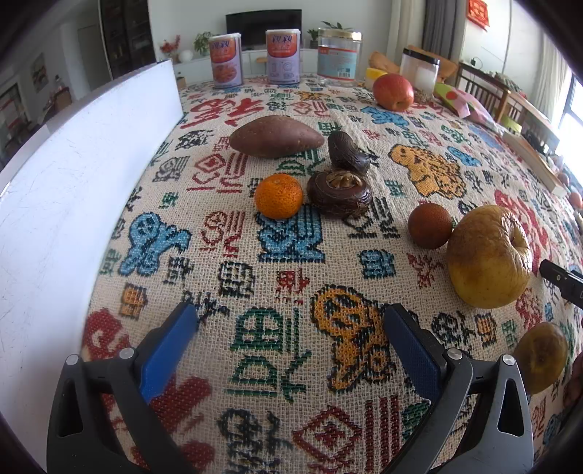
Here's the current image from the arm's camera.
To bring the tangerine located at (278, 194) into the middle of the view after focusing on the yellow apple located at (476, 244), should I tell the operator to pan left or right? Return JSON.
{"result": "left"}
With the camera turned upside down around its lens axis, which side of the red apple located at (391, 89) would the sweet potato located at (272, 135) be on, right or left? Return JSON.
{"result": "right"}
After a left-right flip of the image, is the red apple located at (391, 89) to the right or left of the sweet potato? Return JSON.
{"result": "left"}
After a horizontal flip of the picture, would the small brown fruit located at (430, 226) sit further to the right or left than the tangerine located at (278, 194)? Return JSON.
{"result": "left"}
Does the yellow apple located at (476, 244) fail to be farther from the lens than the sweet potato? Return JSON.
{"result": "yes"}
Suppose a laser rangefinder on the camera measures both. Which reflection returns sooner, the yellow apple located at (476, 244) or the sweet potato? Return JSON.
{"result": "the yellow apple"}
